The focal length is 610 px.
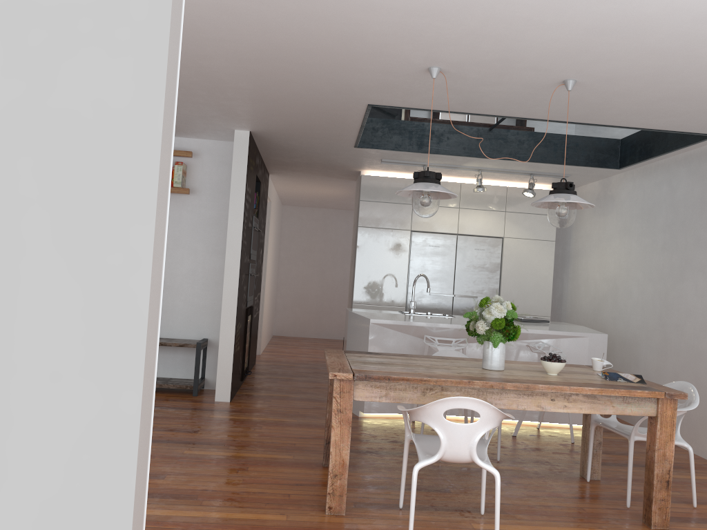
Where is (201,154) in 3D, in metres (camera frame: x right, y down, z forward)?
(-1.53, -1.12, 6.17)

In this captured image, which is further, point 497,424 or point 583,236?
point 583,236

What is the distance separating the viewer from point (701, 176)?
5.07 metres

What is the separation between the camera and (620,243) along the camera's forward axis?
6335 mm

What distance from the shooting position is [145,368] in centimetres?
124

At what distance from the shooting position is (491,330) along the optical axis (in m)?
3.61

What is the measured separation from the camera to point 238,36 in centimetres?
337

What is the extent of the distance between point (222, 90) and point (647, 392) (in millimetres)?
3371

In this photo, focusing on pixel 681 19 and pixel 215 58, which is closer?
pixel 681 19

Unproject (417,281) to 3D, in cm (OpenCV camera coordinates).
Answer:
(76, 20, 729)

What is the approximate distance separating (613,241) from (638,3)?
4.19m

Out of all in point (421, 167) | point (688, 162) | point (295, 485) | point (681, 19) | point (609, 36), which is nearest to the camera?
point (681, 19)

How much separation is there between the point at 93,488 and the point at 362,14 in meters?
2.50

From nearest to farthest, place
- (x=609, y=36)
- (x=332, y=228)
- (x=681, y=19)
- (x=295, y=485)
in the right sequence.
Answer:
(x=681, y=19), (x=609, y=36), (x=295, y=485), (x=332, y=228)

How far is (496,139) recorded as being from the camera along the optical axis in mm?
6119

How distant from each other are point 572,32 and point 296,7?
4.47ft

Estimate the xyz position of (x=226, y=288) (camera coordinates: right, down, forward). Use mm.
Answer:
(-1166, 219, 5634)

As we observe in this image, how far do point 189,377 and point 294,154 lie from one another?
259 cm

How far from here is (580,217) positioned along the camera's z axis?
24.1ft

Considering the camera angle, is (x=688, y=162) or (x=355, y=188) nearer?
(x=688, y=162)

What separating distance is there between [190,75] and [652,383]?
11.4ft

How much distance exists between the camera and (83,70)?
123 centimetres

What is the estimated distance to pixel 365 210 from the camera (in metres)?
7.25
